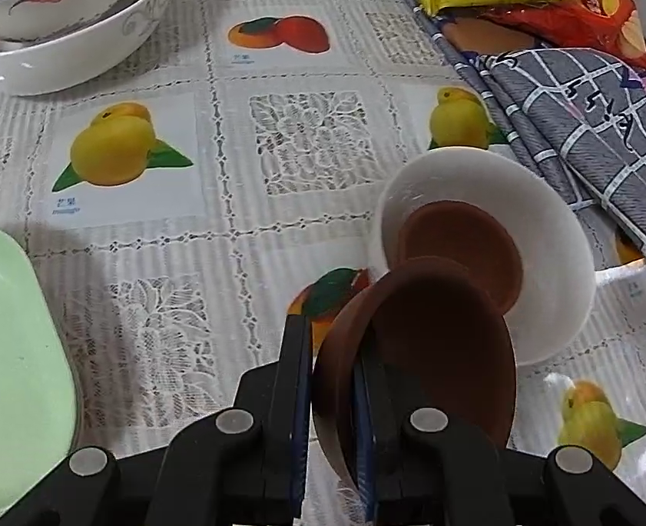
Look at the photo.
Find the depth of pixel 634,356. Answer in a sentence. The range from the camera to pixel 634,356 is 10.6 inches.
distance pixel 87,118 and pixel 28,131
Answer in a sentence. Pixel 28,131 lies at a distance from pixel 87,118 of about 1.8 inches.
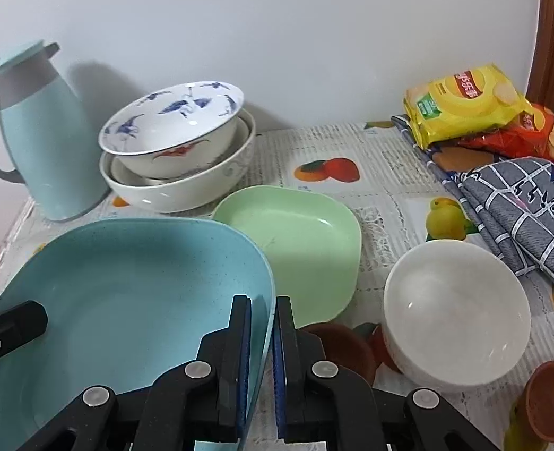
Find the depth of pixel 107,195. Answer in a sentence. The range from the camera to pixel 107,195 is 16.6 inches.
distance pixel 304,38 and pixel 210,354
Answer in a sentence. Pixel 210,354 lies at a distance from pixel 304,38 of about 17.6 inches.
